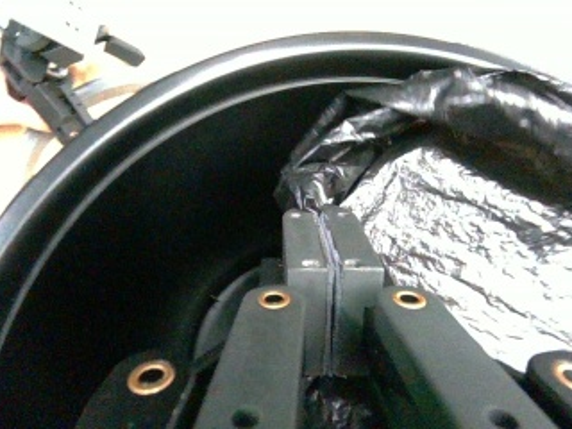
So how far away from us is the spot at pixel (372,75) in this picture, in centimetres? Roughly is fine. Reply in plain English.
The spot at pixel (372,75) is at a depth of 18 centimetres.
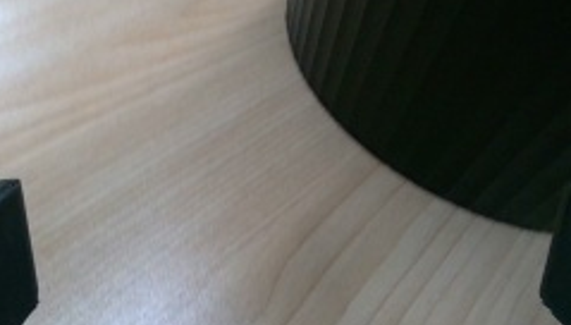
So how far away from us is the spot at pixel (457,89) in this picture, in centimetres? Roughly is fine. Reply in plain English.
The spot at pixel (457,89) is at a depth of 15 centimetres.
